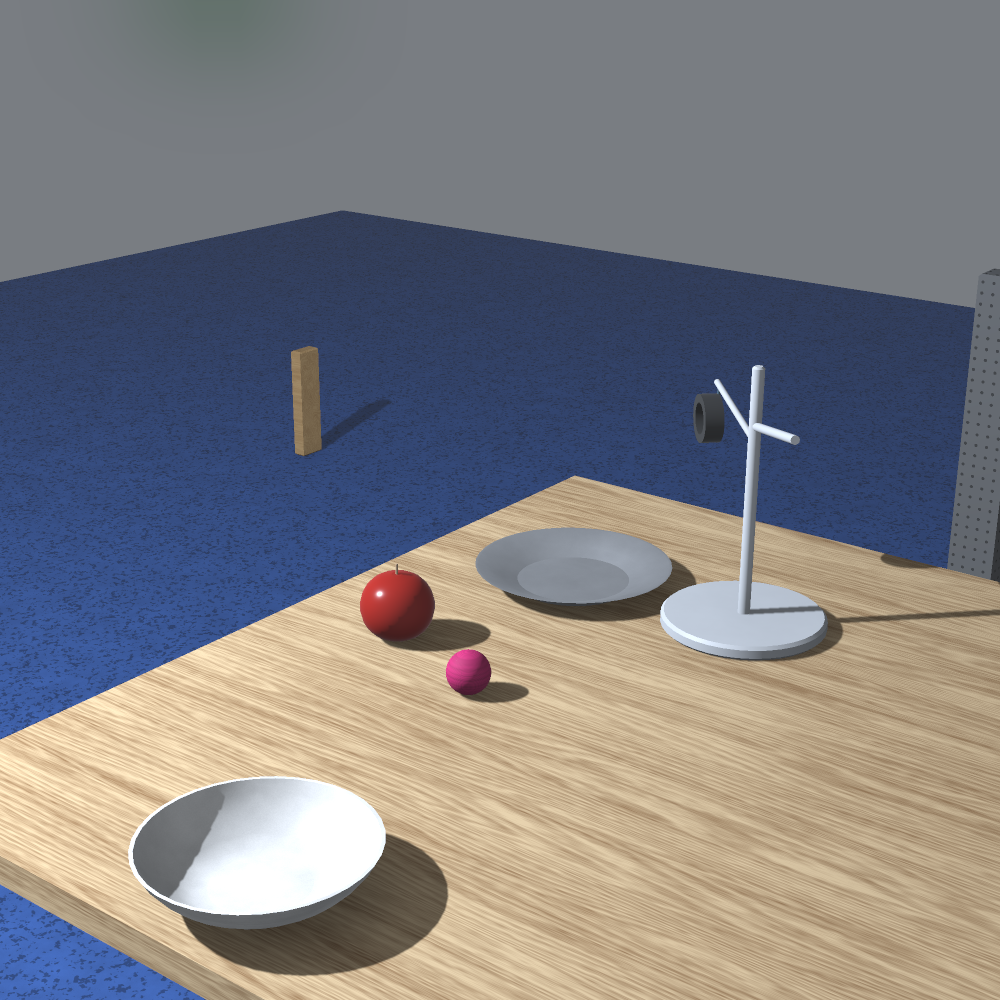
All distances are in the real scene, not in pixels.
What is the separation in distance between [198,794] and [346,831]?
4.46 inches

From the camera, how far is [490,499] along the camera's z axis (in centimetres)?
403.6

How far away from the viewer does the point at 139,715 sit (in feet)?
4.58

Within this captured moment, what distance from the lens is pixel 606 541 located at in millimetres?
1732

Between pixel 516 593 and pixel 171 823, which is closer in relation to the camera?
pixel 171 823

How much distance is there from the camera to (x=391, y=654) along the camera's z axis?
4.948 feet

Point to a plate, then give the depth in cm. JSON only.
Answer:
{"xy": [573, 566], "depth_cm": 169.6}

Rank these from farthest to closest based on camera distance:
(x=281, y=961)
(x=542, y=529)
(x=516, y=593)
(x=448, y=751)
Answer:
(x=542, y=529), (x=516, y=593), (x=448, y=751), (x=281, y=961)

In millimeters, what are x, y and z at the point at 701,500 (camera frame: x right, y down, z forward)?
(496, 1, 4036)

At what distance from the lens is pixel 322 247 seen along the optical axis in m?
6.88

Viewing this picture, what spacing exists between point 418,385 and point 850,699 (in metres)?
3.62

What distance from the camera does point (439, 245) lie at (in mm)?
6925

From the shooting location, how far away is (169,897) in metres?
1.12

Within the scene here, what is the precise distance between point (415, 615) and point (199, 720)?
0.23m

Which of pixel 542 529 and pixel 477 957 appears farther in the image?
pixel 542 529

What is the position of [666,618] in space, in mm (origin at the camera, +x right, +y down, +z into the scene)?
(158, 112, 1553)

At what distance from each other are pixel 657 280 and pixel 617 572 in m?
4.75

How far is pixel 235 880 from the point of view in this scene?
45.50 inches
